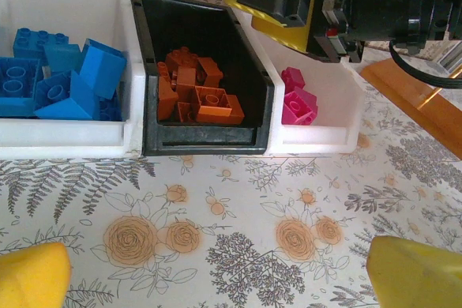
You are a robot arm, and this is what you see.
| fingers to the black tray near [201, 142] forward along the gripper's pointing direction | 18cm. |
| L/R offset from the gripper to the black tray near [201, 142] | Left by 1cm. |
